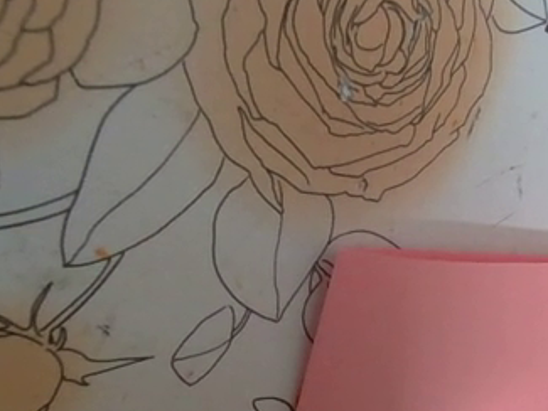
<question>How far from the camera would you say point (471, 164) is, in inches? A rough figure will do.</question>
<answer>3 inches</answer>
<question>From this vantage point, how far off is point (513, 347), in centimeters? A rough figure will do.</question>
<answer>10 centimeters</answer>
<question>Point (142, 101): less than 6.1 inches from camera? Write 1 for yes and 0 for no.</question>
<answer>1</answer>
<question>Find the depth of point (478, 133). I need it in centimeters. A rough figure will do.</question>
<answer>9 centimeters</answer>
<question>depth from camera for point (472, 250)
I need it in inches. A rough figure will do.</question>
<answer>4 inches</answer>
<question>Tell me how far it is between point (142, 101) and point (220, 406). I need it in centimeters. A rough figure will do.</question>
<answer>4 centimeters</answer>
